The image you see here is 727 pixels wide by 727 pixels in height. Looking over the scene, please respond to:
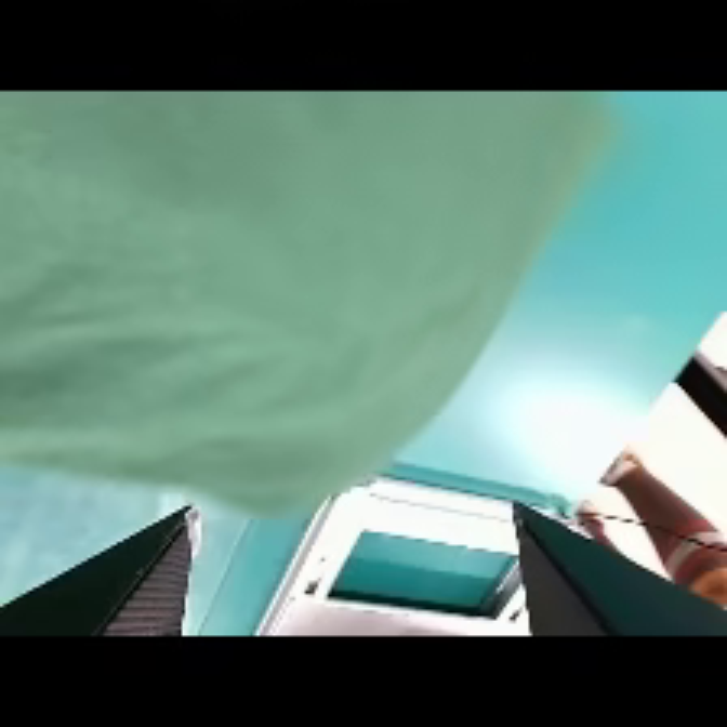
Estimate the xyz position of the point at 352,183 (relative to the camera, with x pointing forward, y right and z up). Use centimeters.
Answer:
(36.8, 1.8, 10.9)

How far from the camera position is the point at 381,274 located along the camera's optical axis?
0.398 metres

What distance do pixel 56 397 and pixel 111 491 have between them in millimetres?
71

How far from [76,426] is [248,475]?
0.105 meters

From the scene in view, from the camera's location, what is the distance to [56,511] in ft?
1.413

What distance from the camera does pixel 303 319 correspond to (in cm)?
40.1

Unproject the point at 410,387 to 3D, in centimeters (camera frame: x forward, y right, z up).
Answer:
(44.3, 5.7, 1.0)

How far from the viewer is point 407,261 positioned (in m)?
0.398

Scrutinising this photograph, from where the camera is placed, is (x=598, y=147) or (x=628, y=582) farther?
(x=598, y=147)

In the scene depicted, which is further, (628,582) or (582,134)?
(582,134)

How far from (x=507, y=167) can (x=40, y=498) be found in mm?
312

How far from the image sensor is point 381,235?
38.7 cm

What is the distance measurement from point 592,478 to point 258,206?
1.038 feet

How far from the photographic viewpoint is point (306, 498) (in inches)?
18.55

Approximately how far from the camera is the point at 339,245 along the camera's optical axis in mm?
383

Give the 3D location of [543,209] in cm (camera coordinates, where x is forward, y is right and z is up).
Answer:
(40.2, 12.3, 10.5)

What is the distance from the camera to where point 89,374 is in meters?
0.388

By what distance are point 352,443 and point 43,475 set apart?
0.179 meters

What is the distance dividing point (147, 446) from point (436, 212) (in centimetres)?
20.3

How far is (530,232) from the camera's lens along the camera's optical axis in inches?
16.04
